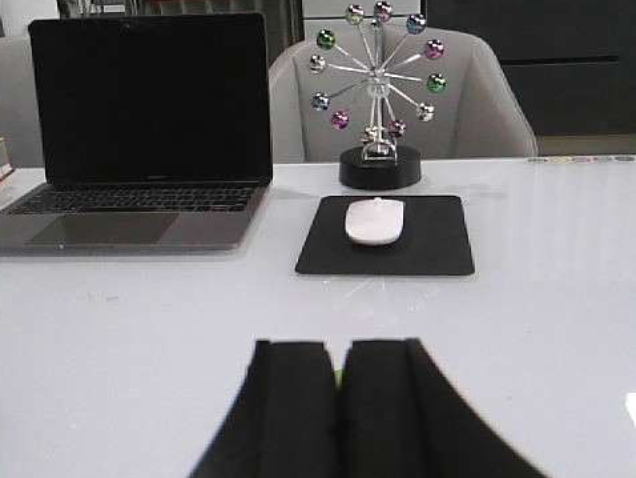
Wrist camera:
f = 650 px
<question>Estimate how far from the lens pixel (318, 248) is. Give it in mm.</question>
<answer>Roughly 648 millimetres from the viewpoint.</answer>
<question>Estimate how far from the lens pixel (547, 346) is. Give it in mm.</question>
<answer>Roughly 476 millimetres from the viewpoint.</answer>
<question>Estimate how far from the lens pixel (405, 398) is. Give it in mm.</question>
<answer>Roughly 101 millimetres from the viewpoint.</answer>
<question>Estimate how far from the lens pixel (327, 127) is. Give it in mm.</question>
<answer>Roughly 1072 millimetres from the viewpoint.</answer>
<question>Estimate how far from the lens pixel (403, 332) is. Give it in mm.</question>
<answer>Roughly 507 millimetres from the viewpoint.</answer>
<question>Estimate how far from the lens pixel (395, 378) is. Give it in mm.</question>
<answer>Roughly 106 millimetres from the viewpoint.</answer>
